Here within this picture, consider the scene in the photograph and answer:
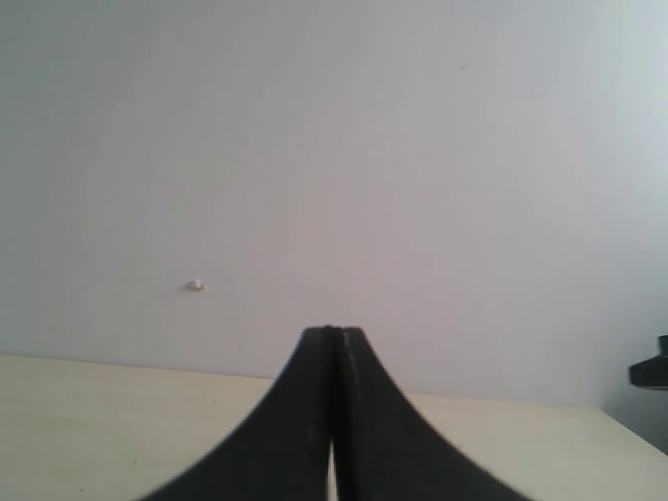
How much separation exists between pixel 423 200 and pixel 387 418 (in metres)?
0.68

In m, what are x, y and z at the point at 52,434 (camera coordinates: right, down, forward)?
(-0.283, 0.210, 0.526)

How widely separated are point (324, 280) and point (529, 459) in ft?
1.31

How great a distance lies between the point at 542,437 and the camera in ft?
2.75

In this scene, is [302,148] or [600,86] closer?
[302,148]

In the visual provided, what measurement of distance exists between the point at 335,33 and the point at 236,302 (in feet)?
1.23

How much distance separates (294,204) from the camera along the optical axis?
68.7 cm

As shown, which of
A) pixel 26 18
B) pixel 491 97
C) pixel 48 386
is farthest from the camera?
pixel 491 97

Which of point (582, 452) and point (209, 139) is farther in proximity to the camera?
point (582, 452)

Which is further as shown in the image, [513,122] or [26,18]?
[513,122]

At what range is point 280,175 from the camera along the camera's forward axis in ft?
2.19

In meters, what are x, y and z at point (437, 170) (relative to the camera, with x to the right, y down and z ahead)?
(0.151, -0.081, 0.735)

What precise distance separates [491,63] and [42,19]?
1.780 ft

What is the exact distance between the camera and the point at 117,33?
562 mm

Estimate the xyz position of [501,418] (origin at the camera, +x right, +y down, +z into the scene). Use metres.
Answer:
(0.284, 0.321, 0.870)

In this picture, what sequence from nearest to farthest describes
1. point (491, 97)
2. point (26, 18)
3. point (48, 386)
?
point (26, 18), point (48, 386), point (491, 97)

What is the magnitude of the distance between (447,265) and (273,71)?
0.39 m

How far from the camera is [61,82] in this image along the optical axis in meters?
0.56

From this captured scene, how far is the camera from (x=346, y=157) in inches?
27.02

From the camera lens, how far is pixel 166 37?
0.58m

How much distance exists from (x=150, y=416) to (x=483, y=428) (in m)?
0.50

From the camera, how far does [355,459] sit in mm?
70

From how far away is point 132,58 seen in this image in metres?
0.57
